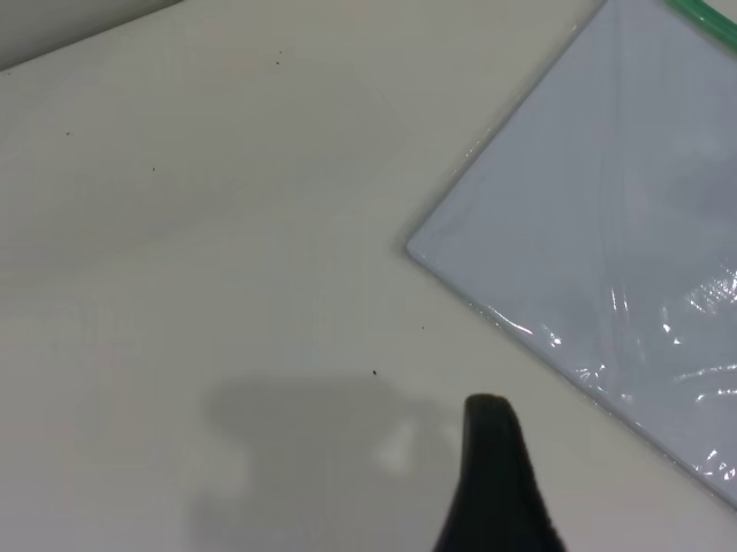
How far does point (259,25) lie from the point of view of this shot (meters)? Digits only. 0.417
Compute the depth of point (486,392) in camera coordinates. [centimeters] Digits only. 38.0
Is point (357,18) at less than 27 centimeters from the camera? no
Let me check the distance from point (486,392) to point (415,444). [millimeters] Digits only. 47
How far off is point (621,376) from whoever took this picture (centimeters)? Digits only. 38.6
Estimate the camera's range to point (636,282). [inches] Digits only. 15.7
